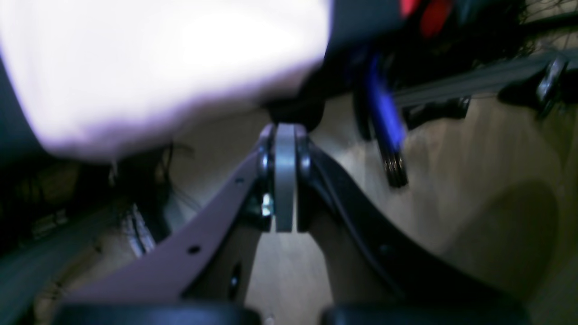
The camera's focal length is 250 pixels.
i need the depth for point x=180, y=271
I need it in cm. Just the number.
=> 5
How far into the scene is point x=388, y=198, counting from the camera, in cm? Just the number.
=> 110
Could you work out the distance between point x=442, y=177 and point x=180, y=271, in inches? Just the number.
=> 54
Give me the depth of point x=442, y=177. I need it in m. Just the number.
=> 1.19
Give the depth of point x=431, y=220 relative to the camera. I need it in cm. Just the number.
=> 121
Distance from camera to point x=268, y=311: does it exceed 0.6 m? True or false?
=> true
